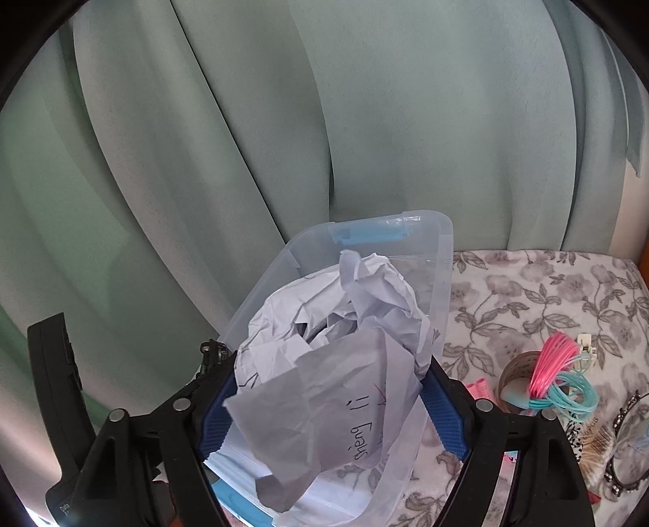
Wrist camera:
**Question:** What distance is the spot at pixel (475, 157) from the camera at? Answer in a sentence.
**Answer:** The scene depth at the spot at pixel (475, 157) is 25.9 cm.

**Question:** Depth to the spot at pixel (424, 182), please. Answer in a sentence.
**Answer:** The z-distance from the camera to the spot at pixel (424, 182) is 30.8 cm.

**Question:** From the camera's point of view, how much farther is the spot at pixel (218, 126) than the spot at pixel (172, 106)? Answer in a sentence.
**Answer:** Behind the spot at pixel (172, 106), at a greater camera distance, sits the spot at pixel (218, 126), by 5.3 cm.

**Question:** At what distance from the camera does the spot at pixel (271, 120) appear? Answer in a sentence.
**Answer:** The image puts the spot at pixel (271, 120) at a depth of 27.9 cm.

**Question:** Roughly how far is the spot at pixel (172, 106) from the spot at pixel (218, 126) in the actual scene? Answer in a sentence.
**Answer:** Measured in 3D, the distance from the spot at pixel (172, 106) to the spot at pixel (218, 126) is 7.3 cm.

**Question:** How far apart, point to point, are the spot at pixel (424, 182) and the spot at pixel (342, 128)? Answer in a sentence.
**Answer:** The distance separating the spot at pixel (424, 182) and the spot at pixel (342, 128) is roughly 13.3 cm.

